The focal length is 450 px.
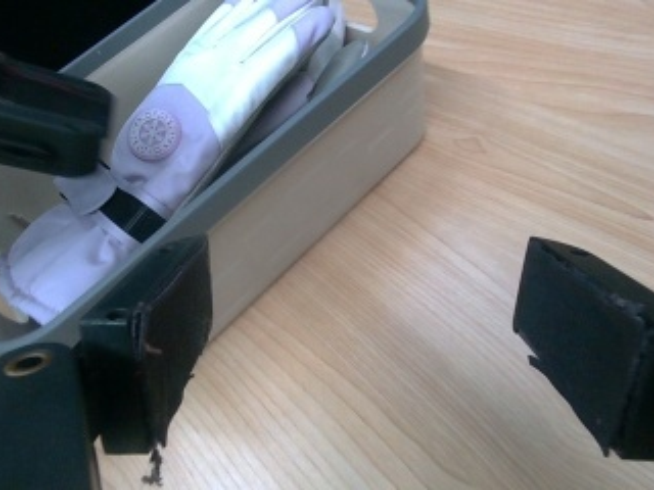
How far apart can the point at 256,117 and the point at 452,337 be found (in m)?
0.15

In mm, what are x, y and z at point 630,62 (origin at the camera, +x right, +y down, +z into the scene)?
(188, -113, 276)

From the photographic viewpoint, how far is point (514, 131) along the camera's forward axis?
27.0cm

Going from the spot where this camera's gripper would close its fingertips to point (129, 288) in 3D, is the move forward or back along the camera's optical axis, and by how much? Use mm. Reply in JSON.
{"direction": "back", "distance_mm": 39}

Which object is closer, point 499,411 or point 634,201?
point 499,411

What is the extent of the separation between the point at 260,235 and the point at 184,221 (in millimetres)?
49

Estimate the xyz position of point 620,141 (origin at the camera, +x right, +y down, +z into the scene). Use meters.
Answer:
(0.162, -0.057, 0.246)

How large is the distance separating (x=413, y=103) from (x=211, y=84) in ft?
0.37

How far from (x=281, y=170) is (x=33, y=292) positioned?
0.410 ft

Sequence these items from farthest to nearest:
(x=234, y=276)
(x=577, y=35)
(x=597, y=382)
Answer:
(x=577, y=35) → (x=234, y=276) → (x=597, y=382)

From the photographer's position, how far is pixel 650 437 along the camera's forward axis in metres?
0.07

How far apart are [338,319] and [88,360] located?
0.576 ft

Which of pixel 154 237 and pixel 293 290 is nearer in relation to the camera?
pixel 154 237

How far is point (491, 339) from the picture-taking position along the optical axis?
207 millimetres

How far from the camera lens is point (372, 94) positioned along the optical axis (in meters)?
0.22

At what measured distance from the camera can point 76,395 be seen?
56 millimetres

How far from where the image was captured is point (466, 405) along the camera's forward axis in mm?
195

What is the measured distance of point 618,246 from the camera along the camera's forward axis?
0.704 feet

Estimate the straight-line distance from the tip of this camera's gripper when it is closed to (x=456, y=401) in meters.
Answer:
0.12

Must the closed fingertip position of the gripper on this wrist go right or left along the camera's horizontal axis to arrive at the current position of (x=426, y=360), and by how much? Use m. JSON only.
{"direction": "right", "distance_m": 0.040}

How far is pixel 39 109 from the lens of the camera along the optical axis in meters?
0.18

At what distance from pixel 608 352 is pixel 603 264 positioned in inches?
0.74

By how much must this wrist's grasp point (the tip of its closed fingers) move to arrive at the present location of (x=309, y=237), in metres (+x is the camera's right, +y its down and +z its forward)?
(-0.017, -0.011, 0.141)

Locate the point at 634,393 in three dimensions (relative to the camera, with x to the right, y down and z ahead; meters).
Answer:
(0.048, 0.023, 0.069)

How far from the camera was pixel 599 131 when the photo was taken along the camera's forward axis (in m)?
0.25

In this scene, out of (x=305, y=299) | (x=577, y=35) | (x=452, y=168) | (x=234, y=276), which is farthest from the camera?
(x=577, y=35)

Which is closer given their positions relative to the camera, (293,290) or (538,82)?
(293,290)
